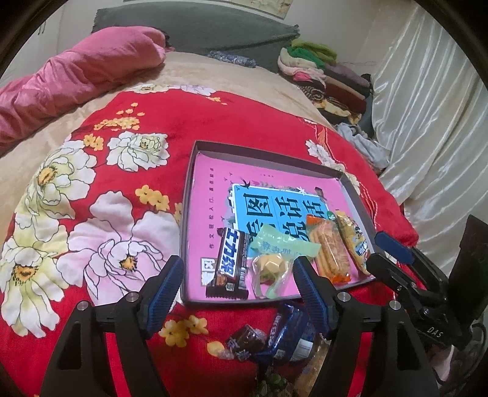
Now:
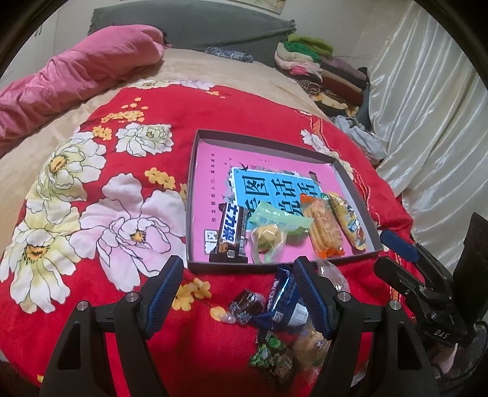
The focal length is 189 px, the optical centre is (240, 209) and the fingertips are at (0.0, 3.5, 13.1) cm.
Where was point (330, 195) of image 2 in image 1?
[338, 215]
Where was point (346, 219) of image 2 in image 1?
[353, 241]
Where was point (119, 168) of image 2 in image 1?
[108, 184]
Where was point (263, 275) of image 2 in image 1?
[265, 311]
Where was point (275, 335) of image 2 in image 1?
[275, 370]
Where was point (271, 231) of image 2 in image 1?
[275, 262]
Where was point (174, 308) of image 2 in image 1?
[169, 344]
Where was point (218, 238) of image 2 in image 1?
[216, 268]
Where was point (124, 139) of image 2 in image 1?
[116, 150]
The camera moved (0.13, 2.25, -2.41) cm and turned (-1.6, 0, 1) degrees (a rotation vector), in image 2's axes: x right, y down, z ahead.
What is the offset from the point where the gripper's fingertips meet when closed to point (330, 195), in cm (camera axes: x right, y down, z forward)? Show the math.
Match in image 1: (338, 215)
Lens distortion: too large to triangulate
Depth ≈ 28.9 cm
Right of the camera ≈ 15.1 cm
Down from the camera ≈ -2.2 cm
From the fingertips = (right, down, depth) - fingertips = (15.1, -2.2, 28.9) - (0.0, 3.5, 13.1) = (15.1, -5.7, 15.8) cm
Would the fingertips close on that exact spot? no
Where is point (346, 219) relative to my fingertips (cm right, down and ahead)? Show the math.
Match in image 1: (353, 241)
Lens distortion: too large to triangulate
Depth ≈ 27.4 cm
Right of the camera ≈ 17.4 cm
Down from the camera ≈ 1.7 cm
From the fingertips = (right, down, depth) - fingertips = (17.4, 1.7, 27.4) - (0.0, 3.5, 13.1) = (17.4, -1.8, 14.3) cm
Would the fingertips close on that exact spot? no
